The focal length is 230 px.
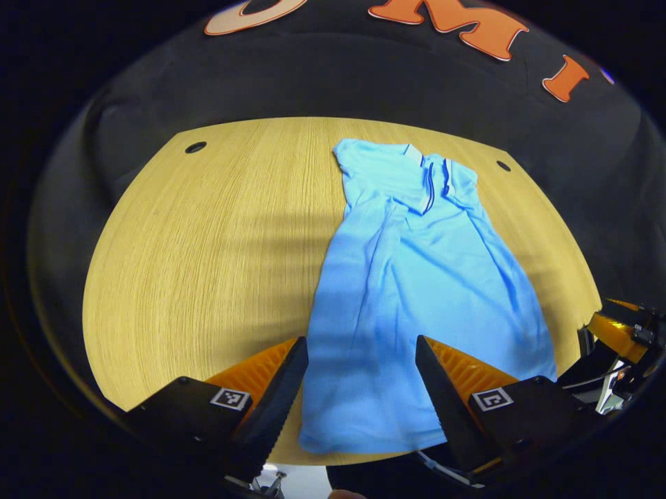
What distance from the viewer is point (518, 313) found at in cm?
23.0

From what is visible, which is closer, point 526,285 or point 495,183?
point 526,285

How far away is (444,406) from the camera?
0.073 m

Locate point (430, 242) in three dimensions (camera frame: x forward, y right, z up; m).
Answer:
(0.292, 0.137, 0.012)

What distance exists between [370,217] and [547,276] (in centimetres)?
37.6

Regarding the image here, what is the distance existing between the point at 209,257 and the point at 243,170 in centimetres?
20.1

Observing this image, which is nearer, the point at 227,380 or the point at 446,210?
the point at 227,380

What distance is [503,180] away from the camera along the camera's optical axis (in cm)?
44.0

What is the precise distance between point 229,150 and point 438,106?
1.847 ft

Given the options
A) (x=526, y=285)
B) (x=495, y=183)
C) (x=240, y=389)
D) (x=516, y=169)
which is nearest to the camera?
(x=240, y=389)

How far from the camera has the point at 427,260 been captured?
0.910ft

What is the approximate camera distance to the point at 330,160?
39.4cm

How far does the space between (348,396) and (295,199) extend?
305mm

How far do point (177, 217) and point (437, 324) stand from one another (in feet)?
1.379

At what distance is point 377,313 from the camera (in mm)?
231

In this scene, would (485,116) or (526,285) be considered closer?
(526,285)

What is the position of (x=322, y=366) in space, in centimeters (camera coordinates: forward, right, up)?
(19.7, -1.4, -13.4)

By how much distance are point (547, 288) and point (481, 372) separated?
1.195ft

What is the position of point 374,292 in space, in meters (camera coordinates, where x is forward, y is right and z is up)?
(0.241, 0.046, -0.055)

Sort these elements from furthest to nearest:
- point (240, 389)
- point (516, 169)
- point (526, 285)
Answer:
point (516, 169), point (526, 285), point (240, 389)

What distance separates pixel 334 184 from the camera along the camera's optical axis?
354mm

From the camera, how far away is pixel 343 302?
237 millimetres

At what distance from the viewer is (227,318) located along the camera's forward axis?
22.4 centimetres
